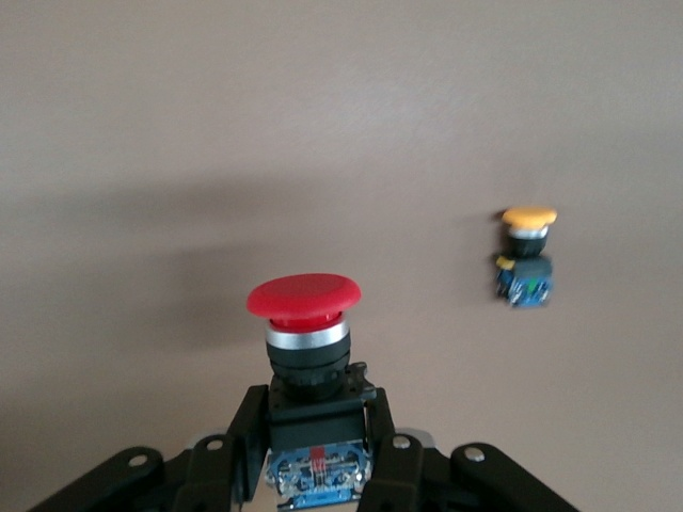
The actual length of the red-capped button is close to 3.7 centimeters.
